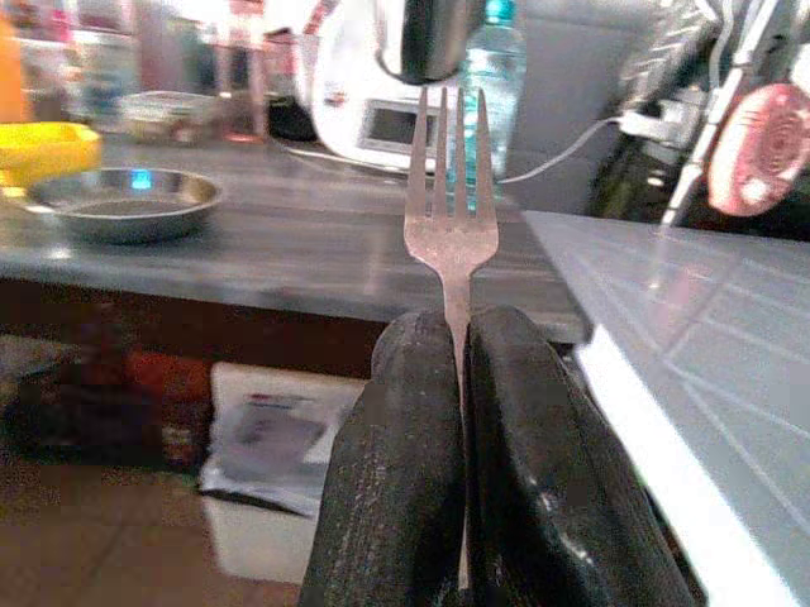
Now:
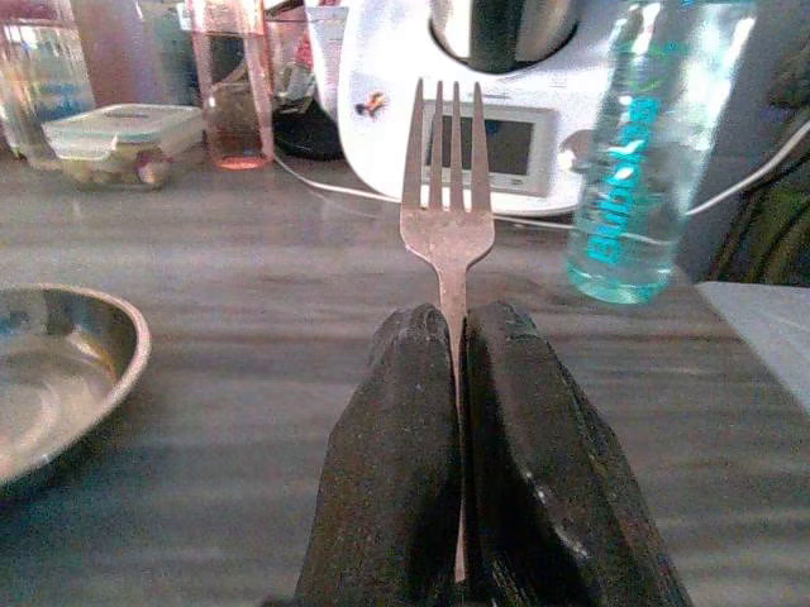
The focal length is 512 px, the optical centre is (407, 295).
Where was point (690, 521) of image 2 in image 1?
hidden
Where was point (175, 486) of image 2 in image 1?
[246, 242]
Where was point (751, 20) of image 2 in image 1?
[520, 64]
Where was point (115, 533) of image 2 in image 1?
[225, 249]
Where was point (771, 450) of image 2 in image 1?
[515, 254]
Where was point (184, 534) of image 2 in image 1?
[254, 251]
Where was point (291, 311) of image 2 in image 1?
[289, 201]
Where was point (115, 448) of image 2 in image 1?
[214, 231]
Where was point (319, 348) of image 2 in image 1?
[305, 213]
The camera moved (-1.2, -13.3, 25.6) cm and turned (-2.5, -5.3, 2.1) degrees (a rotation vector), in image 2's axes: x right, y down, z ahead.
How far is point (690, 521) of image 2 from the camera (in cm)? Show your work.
In image 1: hidden, so can't triangulate
Depth: about 18.8 cm
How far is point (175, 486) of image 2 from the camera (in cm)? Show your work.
In image 1: (246, 242)
Lens distortion: small
Corrected for the turn = (246, 242) rotated by (2.5, 5.3, -2.1) degrees = (294, 226)
Parallax in y = 226 - 486 = -260 px
Pixels from centre = 226 - 295 = -69 px
Depth = (focal length * move down - pixels from centre * move ahead) / parallax = (512 * (-13.3) - (-69) * 25.6) / (-260) = (-6809.6 - (-1766.4)) / (-260) = -5043.2 / (-260) = 19.4 cm
